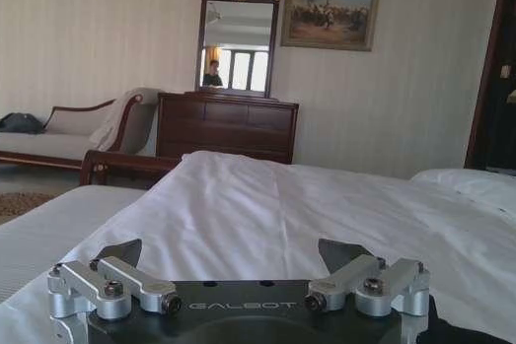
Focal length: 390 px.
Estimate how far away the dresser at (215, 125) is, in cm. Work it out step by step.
Physical size ~ 114.2 cm
Edge pixels: (158, 123), (294, 130)
Apparent size = sqrt((294 - 158)**2 + (130 - 123)**2) = 136 px
Depth = focal length * physical size / apparent size = 390 * 114.2 / 136 = 327.5 cm
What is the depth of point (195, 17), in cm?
362.8
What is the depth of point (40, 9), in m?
3.814
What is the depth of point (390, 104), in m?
3.508
